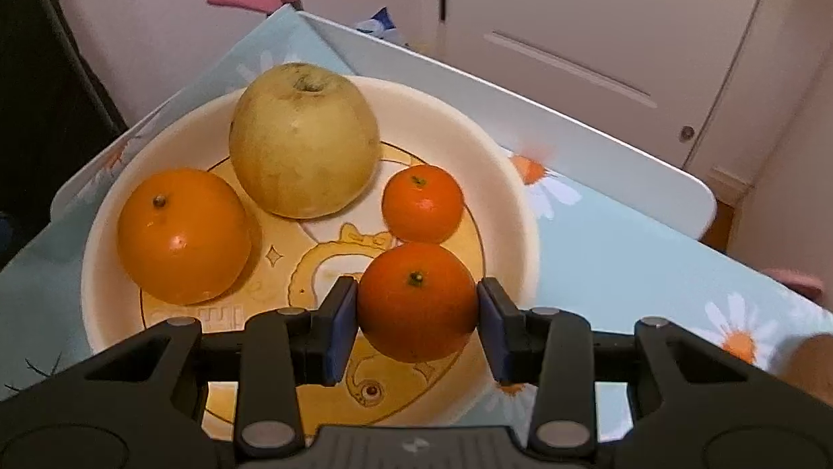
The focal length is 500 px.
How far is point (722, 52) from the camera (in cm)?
94.0
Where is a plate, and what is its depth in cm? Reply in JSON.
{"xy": [296, 261], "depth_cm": 22.7}
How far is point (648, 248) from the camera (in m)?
0.23
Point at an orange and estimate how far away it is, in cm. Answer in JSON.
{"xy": [184, 240], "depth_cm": 18.3}
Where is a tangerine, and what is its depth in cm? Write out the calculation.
Location: (423, 197)
Edges: (382, 203), (463, 203)
Size in pixels = 463 − 382 = 81 px
True size ≈ 3.6 cm
Distance from the camera = focal length × true size ÷ size in pixels = 500 × 3.6 ÷ 81 = 22.2 cm
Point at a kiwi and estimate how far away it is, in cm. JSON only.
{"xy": [827, 368], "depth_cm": 15.5}
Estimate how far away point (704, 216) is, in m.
0.22
